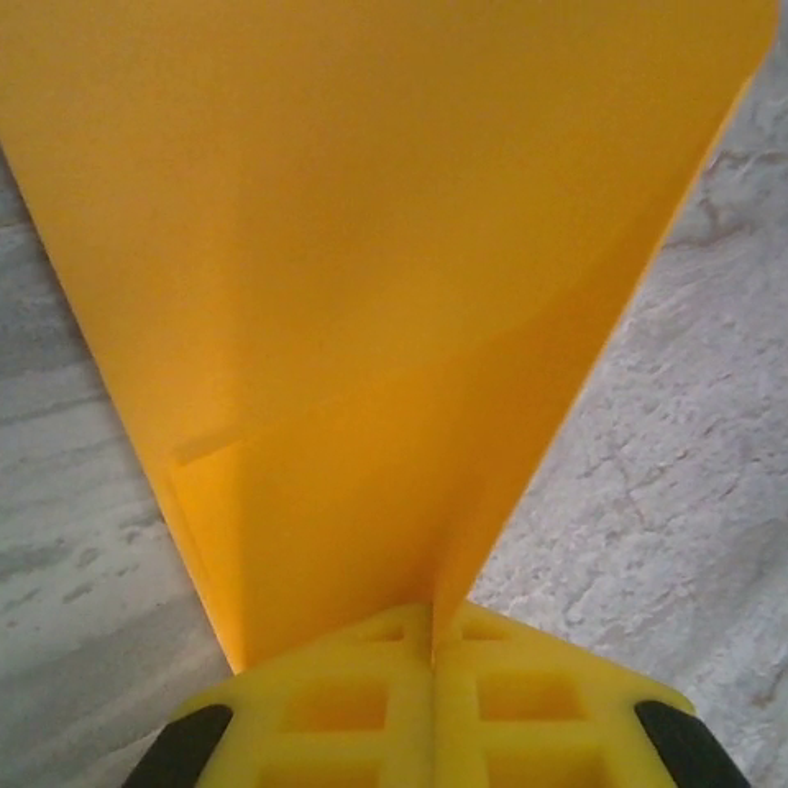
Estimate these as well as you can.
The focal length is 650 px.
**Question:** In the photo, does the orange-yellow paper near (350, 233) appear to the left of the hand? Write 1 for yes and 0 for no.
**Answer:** 1

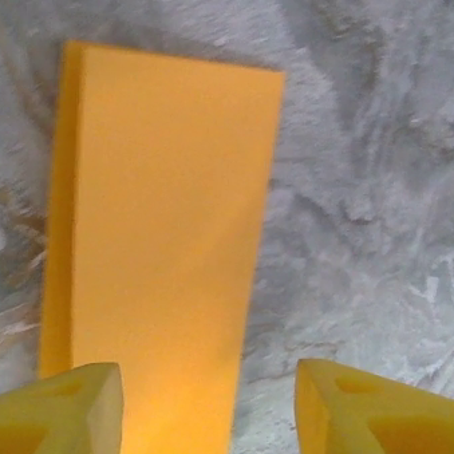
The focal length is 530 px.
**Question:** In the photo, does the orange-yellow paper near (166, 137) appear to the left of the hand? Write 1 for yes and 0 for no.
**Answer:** 1

